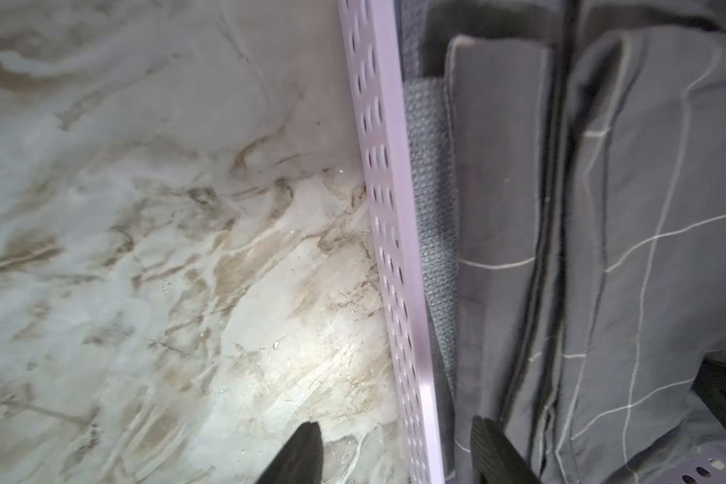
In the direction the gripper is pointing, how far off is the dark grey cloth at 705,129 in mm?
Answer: about 54 mm
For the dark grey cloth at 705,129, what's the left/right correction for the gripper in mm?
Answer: right 109 mm
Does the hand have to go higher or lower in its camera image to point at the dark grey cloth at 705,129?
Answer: up
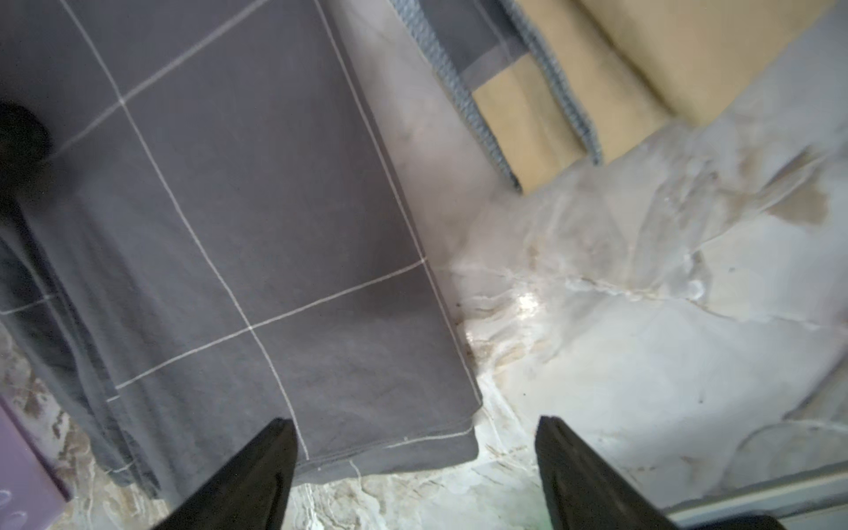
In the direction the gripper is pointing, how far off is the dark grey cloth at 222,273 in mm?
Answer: about 51 mm
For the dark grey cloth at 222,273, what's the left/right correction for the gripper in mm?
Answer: left 86 mm
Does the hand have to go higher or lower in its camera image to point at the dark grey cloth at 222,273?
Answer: up
